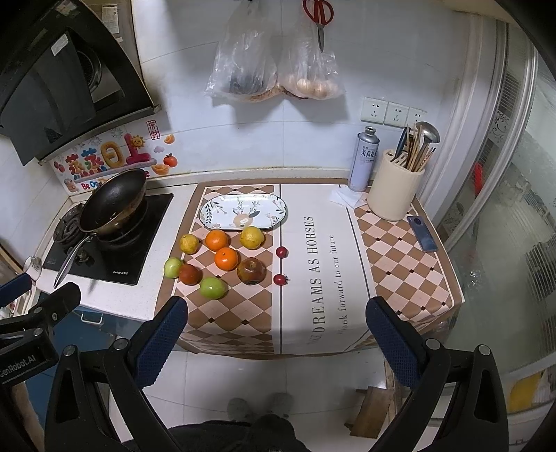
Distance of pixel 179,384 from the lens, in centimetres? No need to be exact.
Approximately 94 centimetres.
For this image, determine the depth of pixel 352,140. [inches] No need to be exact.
I'd say 27 inches.
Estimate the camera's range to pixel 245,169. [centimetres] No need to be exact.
I'd estimate 78 centimetres.
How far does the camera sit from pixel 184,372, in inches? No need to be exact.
I'd say 39 inches.
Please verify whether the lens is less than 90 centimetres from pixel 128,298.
yes
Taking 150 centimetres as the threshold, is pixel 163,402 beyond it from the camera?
no
